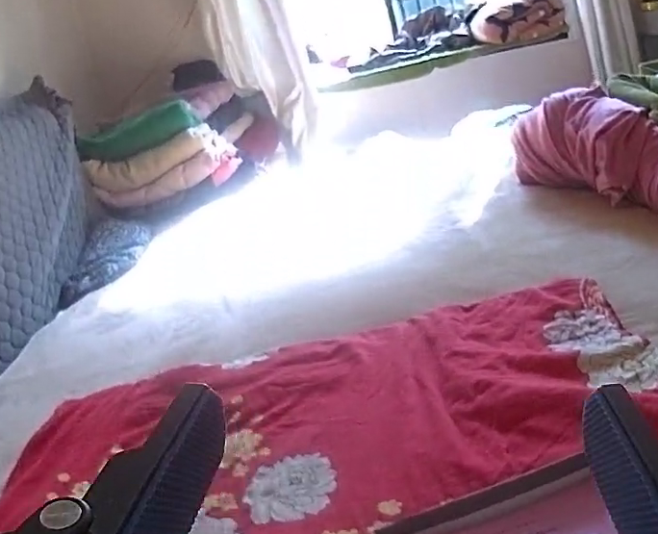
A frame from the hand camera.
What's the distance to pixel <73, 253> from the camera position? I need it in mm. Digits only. 1705
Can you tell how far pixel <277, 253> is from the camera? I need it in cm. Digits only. 134.8
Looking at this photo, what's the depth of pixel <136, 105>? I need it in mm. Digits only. 2865
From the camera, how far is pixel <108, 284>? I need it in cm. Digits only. 151.5
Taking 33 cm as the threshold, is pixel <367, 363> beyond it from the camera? Yes
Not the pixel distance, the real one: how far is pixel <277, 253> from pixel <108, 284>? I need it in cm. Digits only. 51.0
